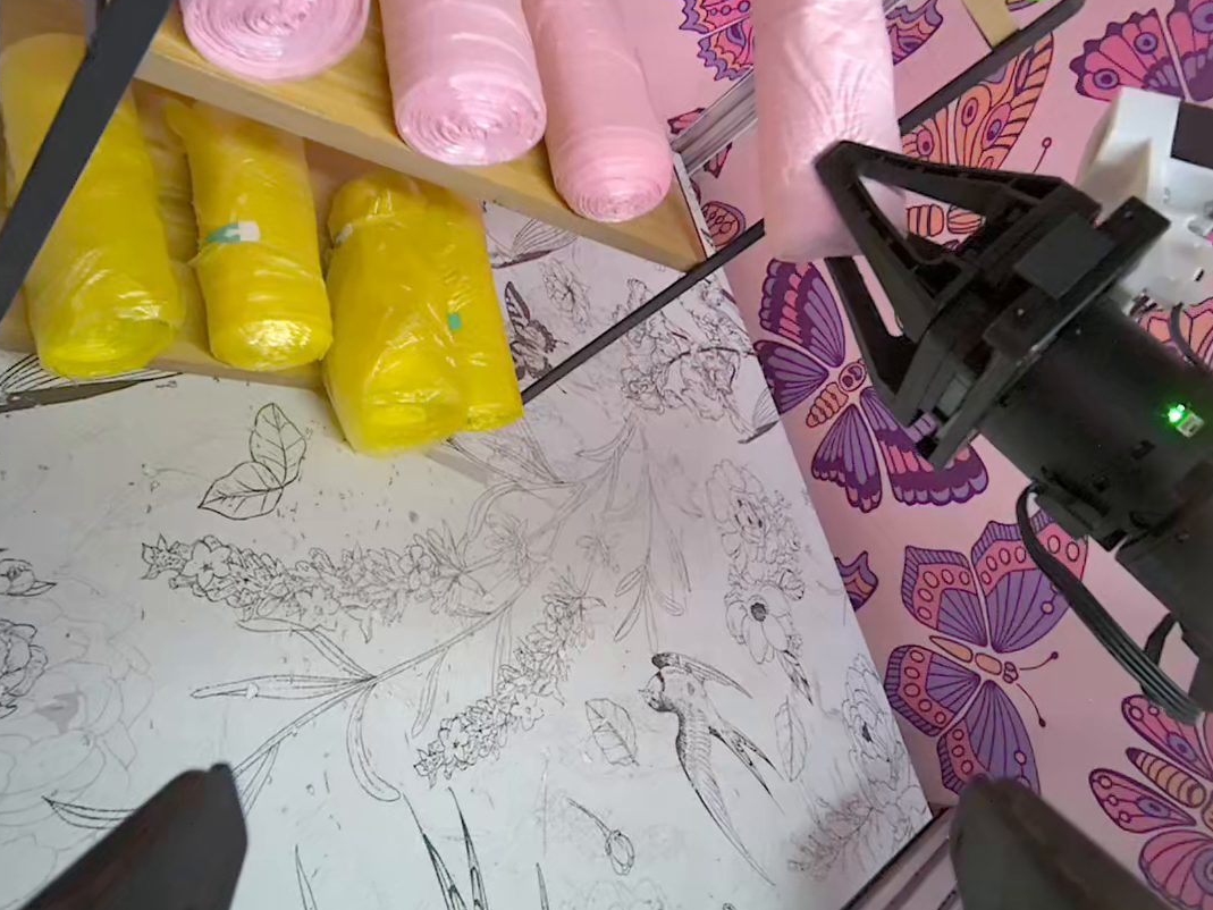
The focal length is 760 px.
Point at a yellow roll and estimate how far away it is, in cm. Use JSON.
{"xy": [258, 264], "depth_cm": 35.7}
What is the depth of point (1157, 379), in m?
0.224
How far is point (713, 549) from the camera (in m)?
0.621
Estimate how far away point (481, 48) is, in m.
0.257
